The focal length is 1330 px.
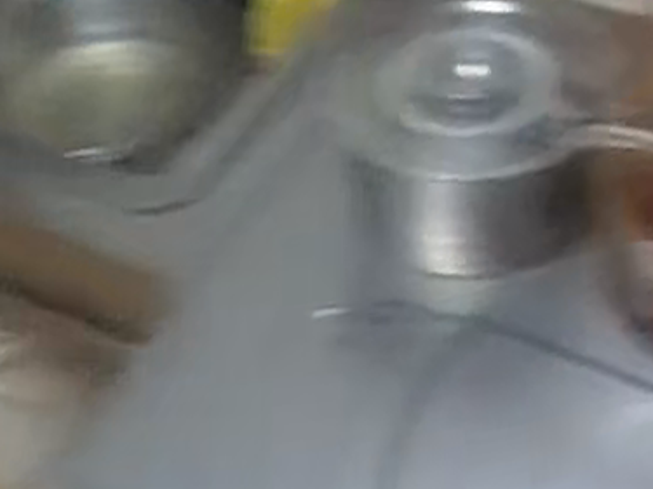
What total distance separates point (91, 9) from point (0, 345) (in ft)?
1.301

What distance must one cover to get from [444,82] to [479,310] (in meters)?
0.140

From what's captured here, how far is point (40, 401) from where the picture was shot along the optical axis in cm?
162.9

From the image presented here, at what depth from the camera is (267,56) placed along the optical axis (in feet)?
3.750

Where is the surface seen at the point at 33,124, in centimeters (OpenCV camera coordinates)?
(-31.2, -12.8, 145.2)

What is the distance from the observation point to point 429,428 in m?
0.760

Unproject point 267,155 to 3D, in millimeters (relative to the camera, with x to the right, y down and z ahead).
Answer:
(-40, -61, 924)

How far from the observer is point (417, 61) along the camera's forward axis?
862 mm

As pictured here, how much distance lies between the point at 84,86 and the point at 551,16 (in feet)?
2.418

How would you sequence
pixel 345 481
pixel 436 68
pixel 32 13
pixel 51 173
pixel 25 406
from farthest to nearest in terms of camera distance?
pixel 25 406 > pixel 32 13 > pixel 51 173 > pixel 436 68 > pixel 345 481

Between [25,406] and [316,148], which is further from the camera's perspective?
[25,406]

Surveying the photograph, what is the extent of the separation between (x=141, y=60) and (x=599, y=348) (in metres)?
0.837

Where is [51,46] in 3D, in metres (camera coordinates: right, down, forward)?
(-0.290, -0.209, 1.439)

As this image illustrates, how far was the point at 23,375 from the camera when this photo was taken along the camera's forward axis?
1.591 metres

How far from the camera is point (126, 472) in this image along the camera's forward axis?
765mm

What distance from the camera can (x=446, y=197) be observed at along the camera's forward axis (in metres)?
0.778

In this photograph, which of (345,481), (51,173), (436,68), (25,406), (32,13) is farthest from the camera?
(25,406)

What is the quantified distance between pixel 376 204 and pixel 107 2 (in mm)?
808

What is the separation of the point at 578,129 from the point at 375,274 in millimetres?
151

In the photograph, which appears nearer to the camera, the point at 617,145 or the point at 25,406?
the point at 617,145

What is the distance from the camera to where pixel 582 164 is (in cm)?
77.4

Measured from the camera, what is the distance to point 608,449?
0.741 metres

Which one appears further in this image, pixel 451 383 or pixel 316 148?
pixel 316 148
